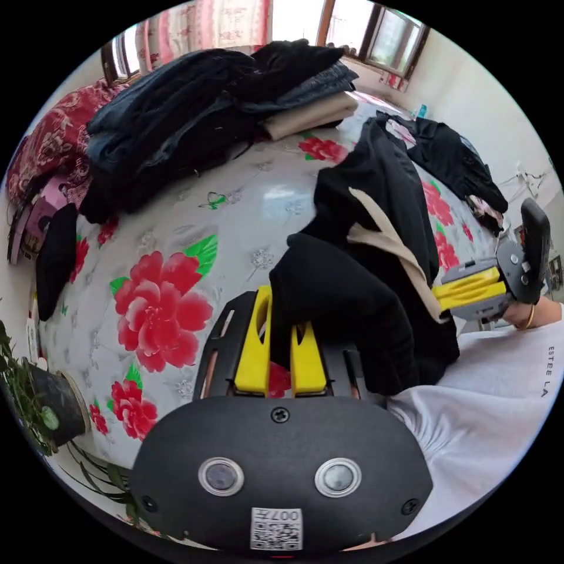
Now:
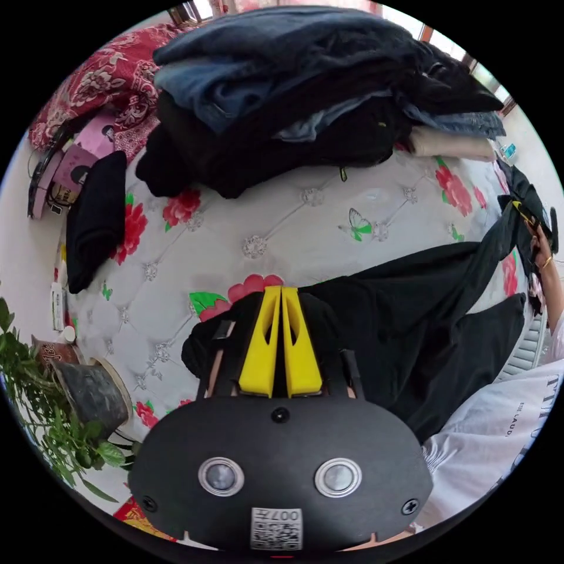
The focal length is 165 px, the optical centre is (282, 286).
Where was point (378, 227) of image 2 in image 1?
[231, 195]
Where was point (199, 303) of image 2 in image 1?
[115, 287]
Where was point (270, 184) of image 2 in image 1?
[157, 198]
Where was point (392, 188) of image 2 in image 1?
[247, 168]
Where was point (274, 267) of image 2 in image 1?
[155, 245]
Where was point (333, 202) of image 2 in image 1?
[196, 193]
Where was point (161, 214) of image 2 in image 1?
[97, 239]
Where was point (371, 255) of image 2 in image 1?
[225, 215]
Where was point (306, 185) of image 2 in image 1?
[179, 190]
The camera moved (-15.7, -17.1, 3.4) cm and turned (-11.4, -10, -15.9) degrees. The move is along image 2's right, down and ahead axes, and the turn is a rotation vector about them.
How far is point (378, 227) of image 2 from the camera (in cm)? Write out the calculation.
Match in image 1: (231, 195)
Lens distortion: too large to triangulate
Estimated depth ≈ 24.8 cm
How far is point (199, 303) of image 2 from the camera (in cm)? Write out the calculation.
Match in image 1: (115, 287)
Lens distortion: too large to triangulate
Estimated depth ≈ 25.5 cm
